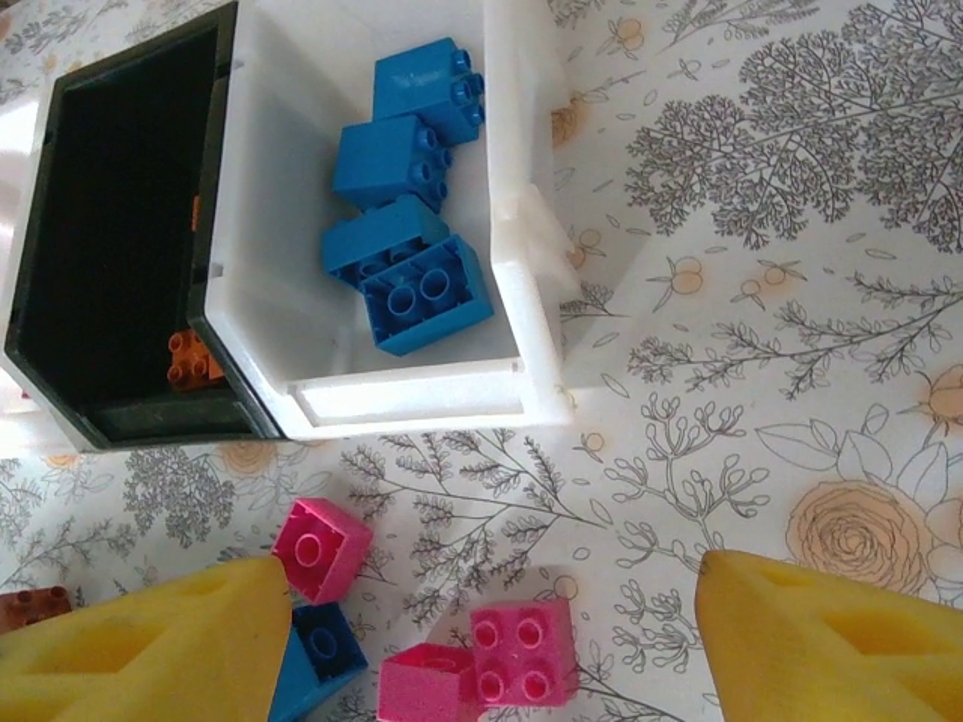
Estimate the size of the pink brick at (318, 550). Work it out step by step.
True span ≈ 3.5 cm
Edges: (298, 589), (341, 510)
Apparent span = √((341 − 298)² + (589 − 510)²) = 90 px
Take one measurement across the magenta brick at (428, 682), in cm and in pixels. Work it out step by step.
True span ≈ 3.4 cm
Edges: (379, 682), (476, 682)
Apparent span = 476 − 379 = 97 px
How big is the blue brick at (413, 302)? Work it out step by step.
True span ≈ 5.0 cm
Edges: (371, 321), (480, 272)
Apparent span = √((480 − 371)² + (321 − 272)²) = 120 px
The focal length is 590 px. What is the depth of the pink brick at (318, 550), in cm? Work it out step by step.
Distance from the camera = focal length × true span ÷ apparent span = 590 × 3.5 ÷ 90 = 22.9 cm
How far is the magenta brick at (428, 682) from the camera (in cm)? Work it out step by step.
Distance from the camera = focal length × true span ÷ apparent span = 590 × 3.4 ÷ 97 = 20.7 cm
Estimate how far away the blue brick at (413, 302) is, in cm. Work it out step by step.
Distance from the camera = focal length × true span ÷ apparent span = 590 × 5.0 ÷ 120 = 24.6 cm
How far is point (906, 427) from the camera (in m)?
0.186
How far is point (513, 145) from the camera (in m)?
0.174
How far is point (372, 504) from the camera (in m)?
0.257
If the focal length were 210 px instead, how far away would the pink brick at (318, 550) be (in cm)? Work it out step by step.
Distance from the camera = focal length × true span ÷ apparent span = 210 × 3.5 ÷ 90 = 8.2 cm
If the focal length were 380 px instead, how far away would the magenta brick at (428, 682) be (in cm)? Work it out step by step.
Distance from the camera = focal length × true span ÷ apparent span = 380 × 3.4 ÷ 97 = 13.3 cm
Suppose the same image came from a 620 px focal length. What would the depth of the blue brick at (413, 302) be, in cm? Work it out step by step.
Distance from the camera = focal length × true span ÷ apparent span = 620 × 5.0 ÷ 120 = 25.8 cm
